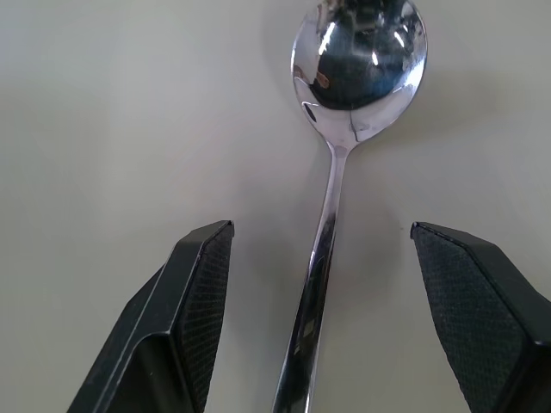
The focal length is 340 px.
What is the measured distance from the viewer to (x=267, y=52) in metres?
0.13

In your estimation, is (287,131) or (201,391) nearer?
(201,391)

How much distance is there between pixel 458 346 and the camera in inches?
2.93

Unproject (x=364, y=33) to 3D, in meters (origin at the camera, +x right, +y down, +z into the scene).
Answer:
(0.029, -0.055, 0.106)

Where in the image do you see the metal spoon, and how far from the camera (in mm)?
(357, 60), 106 mm

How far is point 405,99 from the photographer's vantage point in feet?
0.35

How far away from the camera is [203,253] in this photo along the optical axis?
73mm

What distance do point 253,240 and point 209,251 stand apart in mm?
31

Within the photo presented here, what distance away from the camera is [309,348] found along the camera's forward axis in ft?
0.30

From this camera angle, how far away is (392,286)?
3.94 inches

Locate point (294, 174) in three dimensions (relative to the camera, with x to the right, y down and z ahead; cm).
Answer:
(0.7, -1.1, 11.4)

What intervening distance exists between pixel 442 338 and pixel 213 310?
0.06 metres

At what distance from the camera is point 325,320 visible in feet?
0.32

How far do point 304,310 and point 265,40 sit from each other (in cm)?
10.0

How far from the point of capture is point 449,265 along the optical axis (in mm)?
79

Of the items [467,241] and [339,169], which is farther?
[339,169]

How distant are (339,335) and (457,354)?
3.0cm
